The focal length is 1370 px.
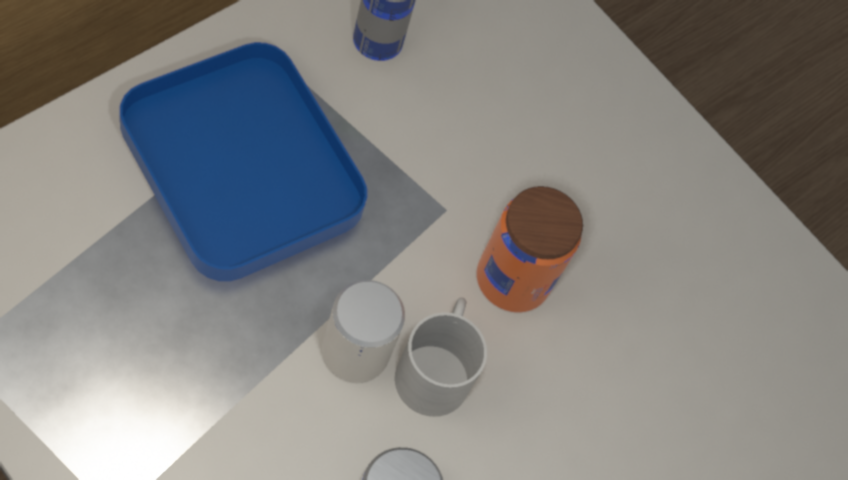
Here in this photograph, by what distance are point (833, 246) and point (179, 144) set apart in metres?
1.63

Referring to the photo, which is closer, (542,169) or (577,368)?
(577,368)

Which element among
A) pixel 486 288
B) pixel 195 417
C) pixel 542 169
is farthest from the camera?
pixel 542 169

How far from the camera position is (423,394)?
1.41 meters

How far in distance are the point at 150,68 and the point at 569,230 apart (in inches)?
21.02

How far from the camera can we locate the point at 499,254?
4.739ft

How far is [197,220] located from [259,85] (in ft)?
0.63

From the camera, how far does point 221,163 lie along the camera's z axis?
154.4 centimetres

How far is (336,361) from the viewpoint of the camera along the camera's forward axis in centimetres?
142.5

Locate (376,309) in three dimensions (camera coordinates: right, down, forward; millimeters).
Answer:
(-48, 70, 1380)

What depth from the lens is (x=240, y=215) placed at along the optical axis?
4.985 ft

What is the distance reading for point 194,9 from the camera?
2167 millimetres

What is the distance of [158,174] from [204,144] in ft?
0.21

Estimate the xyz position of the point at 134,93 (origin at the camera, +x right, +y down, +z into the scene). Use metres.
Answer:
(-0.327, -0.165, 1.542)

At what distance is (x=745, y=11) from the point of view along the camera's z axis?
2.98 m

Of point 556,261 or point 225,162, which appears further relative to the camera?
point 225,162

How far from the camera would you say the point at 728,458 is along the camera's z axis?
149.5cm
